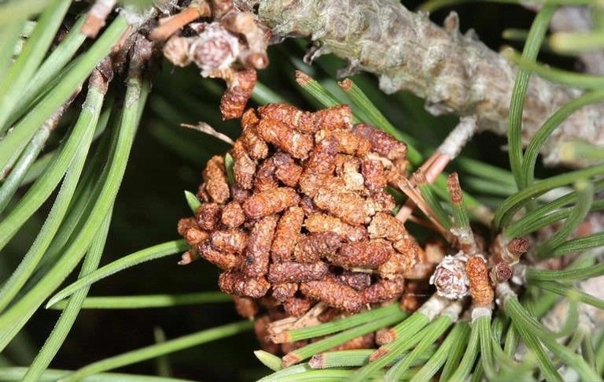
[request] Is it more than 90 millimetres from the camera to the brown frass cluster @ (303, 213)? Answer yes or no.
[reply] Yes
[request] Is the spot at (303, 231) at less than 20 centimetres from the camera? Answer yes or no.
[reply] Yes
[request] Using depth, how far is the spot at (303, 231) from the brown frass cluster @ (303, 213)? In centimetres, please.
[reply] Around 0.3 centimetres.
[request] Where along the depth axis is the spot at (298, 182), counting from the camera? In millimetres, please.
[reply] About 128 millimetres from the camera.
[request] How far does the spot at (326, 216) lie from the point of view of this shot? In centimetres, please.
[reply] Estimated at 12.6 centimetres.
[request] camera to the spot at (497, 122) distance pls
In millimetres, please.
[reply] Maybe 159 millimetres.
